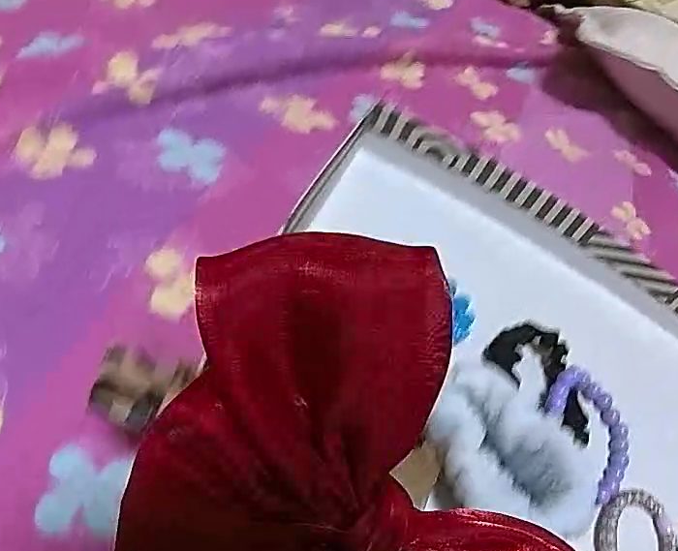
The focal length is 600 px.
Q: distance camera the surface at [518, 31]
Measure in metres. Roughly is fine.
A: 0.59 m.
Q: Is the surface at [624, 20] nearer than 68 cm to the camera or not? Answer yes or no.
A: Yes.
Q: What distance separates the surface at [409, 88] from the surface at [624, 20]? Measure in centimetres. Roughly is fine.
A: 26 cm.
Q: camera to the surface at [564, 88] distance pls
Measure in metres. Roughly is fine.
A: 0.55 m.
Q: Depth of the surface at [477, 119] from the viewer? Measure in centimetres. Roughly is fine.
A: 44 cm.
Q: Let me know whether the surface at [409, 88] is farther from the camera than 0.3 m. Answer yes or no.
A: Yes.
